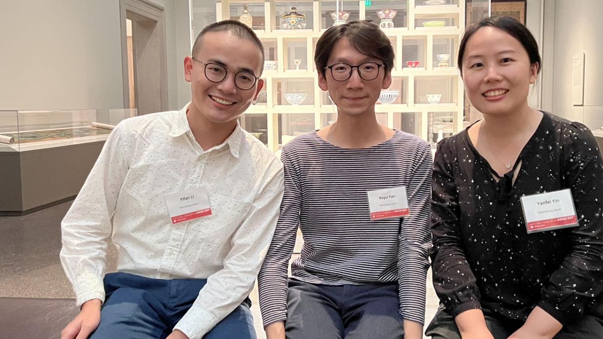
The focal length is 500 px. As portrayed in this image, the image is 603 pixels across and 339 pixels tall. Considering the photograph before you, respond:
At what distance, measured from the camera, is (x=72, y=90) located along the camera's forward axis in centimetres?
583

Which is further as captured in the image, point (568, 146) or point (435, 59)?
point (435, 59)

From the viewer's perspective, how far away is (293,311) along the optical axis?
1388 millimetres

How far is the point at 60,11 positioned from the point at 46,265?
3.63 m

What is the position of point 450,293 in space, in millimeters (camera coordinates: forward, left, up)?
(1252, -381, -315)

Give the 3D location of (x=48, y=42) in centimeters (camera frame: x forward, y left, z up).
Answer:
(539, 265, 135)

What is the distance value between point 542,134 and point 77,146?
4778mm

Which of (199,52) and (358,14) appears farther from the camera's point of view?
(358,14)

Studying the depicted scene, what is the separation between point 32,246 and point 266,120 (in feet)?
6.72

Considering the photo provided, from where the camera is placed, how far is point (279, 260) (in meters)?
1.47

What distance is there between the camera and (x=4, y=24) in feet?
15.6

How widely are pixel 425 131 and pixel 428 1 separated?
3.97 feet

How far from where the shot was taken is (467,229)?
4.28 ft

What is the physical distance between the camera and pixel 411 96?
443cm

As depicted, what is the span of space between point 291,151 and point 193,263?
17.6 inches

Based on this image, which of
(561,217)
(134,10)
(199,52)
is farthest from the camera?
(134,10)

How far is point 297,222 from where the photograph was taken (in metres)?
1.54

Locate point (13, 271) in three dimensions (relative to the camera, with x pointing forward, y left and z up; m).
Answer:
(2.88, 1.58, -0.56)

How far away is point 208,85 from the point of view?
1.42m

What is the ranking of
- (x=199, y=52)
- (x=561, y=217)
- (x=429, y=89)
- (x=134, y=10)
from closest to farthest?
1. (x=561, y=217)
2. (x=199, y=52)
3. (x=429, y=89)
4. (x=134, y=10)

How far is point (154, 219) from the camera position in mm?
1442

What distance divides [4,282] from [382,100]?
3084 mm
